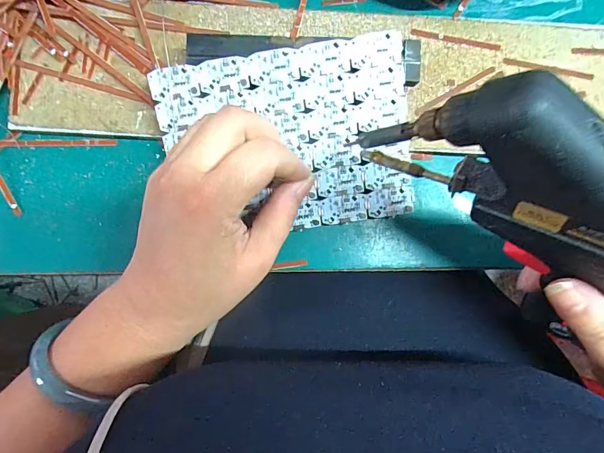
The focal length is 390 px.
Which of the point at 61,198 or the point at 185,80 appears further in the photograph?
the point at 61,198

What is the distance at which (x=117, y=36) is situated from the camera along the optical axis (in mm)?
248

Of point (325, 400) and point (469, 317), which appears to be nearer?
point (325, 400)

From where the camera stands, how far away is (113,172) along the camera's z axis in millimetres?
256

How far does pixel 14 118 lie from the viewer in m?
0.25

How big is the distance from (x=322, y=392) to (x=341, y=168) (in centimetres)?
13.2

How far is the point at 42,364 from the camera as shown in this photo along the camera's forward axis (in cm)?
20.2

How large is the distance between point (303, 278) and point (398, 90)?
0.427 ft

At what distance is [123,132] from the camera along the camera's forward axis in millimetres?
251

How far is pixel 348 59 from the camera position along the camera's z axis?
224mm

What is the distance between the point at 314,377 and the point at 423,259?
10.5 cm

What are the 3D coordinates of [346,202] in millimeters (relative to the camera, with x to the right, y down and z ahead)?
(28, -15, 245)

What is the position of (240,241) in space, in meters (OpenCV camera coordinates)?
(-0.033, 0.008, 0.205)

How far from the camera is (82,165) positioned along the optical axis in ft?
0.84

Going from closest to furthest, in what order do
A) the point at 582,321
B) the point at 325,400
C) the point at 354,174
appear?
the point at 582,321, the point at 325,400, the point at 354,174

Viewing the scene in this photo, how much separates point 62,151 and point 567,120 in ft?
0.91

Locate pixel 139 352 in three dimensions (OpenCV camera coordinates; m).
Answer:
(-0.083, 0.065, 0.198)

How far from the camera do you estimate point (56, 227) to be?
0.841 feet

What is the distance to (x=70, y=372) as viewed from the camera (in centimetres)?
19.8

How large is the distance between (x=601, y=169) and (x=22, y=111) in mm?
306

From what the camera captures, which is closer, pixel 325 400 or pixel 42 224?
pixel 325 400

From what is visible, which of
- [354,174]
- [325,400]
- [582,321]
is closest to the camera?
[582,321]

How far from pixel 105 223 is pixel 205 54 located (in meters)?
0.13
